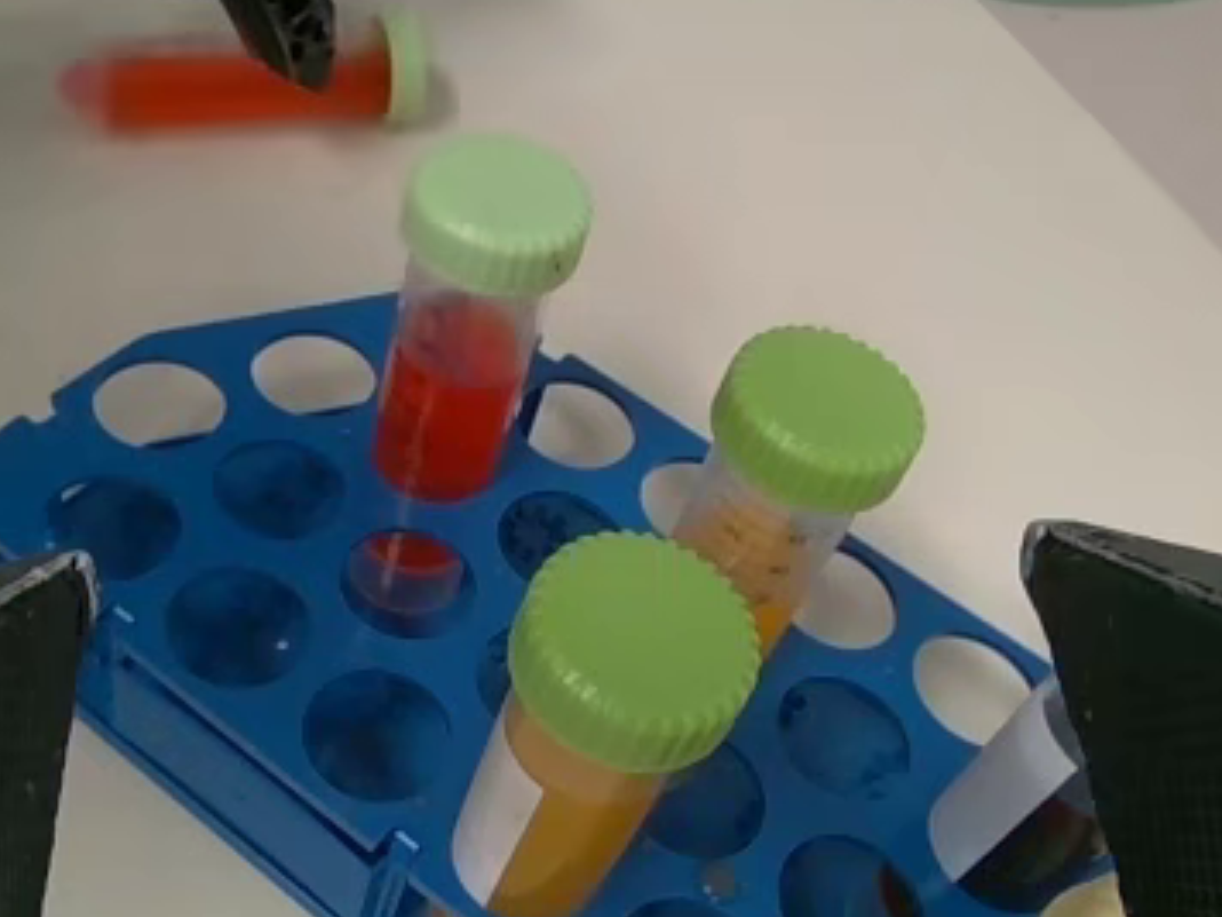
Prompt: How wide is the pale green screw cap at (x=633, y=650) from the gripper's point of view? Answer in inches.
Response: 1.3 inches

